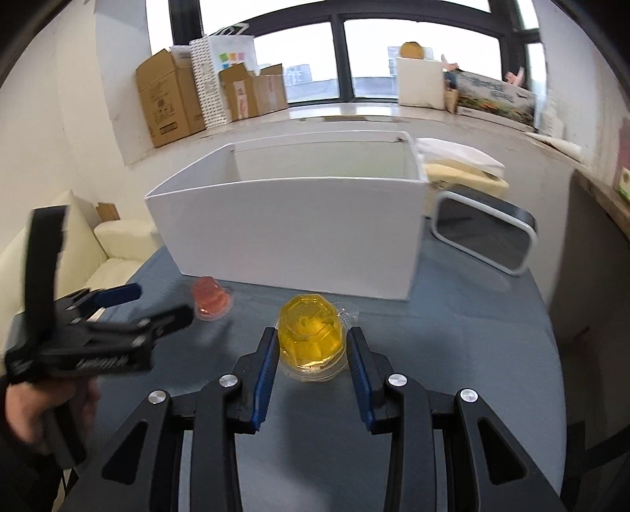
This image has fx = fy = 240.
Along the camera's viewing axis, the surface at 126,137 is 0.61 metres out.
Measured from the camera, the surface at 243,410 is 0.07 metres away.
The image puts the surface at 192,366 at a depth of 0.19 metres.
The surface at 406,186 and the surface at 449,332 differ in depth, and the closer of them is the surface at 406,186.
Of the surface at 308,67 and the surface at 295,338, the more remote from the camera is the surface at 308,67.
